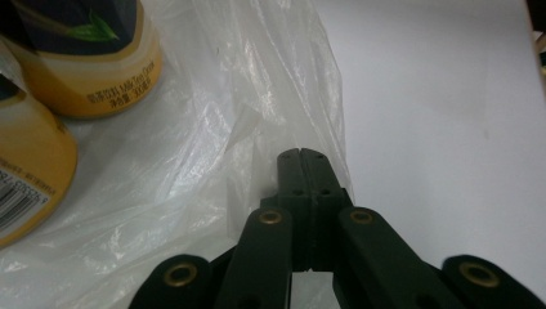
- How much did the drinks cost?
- Can't tell from the photo.
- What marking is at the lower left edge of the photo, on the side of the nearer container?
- A barcode.
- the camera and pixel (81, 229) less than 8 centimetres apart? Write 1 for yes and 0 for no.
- 0
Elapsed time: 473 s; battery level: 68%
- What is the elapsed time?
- 473 s
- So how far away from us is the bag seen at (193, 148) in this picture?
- 11.4 centimetres
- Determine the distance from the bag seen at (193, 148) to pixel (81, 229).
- 5.2 centimetres
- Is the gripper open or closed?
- It's closed.
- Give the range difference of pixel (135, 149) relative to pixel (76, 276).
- 2.4 centimetres
